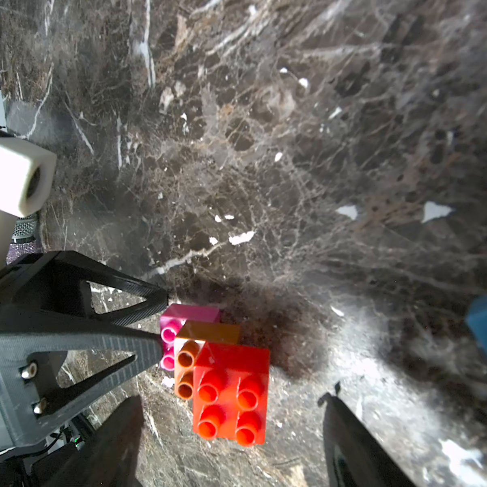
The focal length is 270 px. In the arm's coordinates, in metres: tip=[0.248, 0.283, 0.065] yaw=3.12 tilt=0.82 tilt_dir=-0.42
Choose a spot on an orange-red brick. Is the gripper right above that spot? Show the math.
Orange-red brick: pixel (231, 392)
Where the gripper would land: (307, 348)
Offset right in the picture ≈ -0.016 m
Offset up in the picture ≈ -0.011 m
Picture right, in the arm's axes = (cos(yaw), sin(yaw)) = (cos(3.12), sin(3.12)) = (-1.000, 0.022)
Picture up, in the arm's axes = (-sin(yaw), cos(yaw)) = (-0.022, -1.000)
Move = offset right * picture right + offset up * picture up = -0.016 * (-1.000, 0.022) + (-0.011) * (-0.022, -1.000) = (0.016, 0.011) m
Target = tip + move = (0.248, 0.283) + (0.016, 0.011) = (0.264, 0.294) m
Distance to move = sqrt(0.016^2 + 0.011^2) = 0.019 m
Lined up (within 0.02 m)? 0.019 < 0.02, so yes
